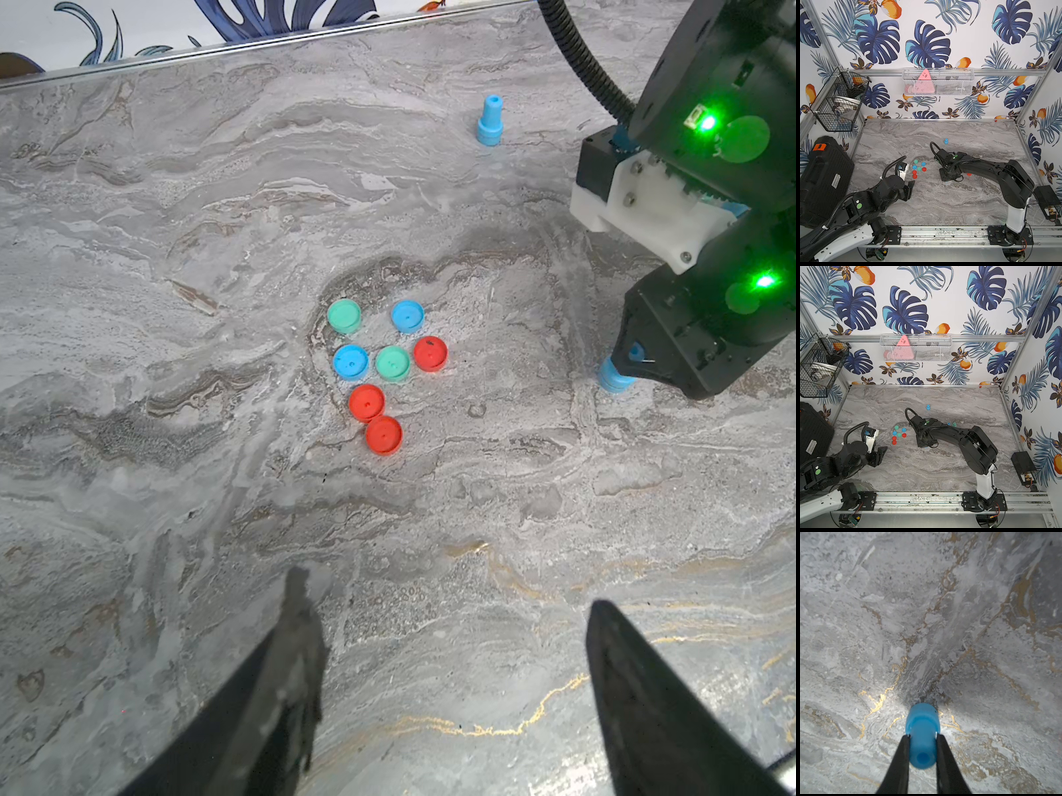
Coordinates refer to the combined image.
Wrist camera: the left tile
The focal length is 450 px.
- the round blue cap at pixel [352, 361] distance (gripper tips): 263mm.
